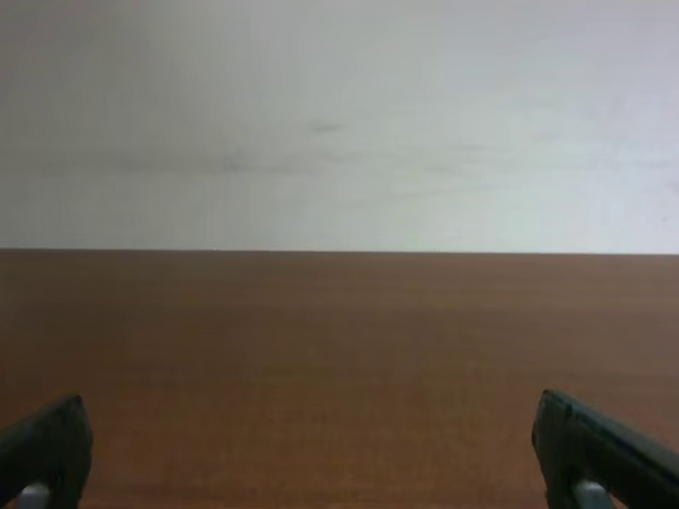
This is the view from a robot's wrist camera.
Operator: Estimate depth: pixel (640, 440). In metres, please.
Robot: 0.072 m.
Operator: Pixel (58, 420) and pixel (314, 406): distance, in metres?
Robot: 0.297 m.
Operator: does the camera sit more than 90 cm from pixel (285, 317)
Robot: No.
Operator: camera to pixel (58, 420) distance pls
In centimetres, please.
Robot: 8.2 cm.
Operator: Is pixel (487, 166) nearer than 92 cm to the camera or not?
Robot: Yes.
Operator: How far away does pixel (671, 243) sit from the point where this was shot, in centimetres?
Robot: 63.3 cm.
